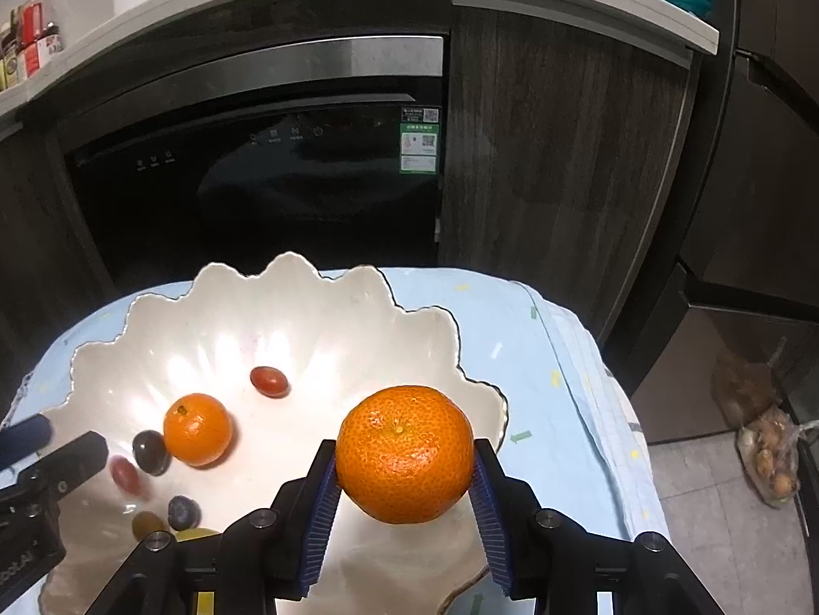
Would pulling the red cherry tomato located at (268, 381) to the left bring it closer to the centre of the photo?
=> no
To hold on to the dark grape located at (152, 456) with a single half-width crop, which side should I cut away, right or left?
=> right
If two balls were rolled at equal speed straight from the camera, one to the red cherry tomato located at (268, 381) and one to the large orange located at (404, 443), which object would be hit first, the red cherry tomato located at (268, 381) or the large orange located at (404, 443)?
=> the large orange
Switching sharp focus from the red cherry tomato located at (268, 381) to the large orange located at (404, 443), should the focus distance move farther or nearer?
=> nearer
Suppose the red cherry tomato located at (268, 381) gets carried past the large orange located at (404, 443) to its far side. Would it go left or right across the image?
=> right
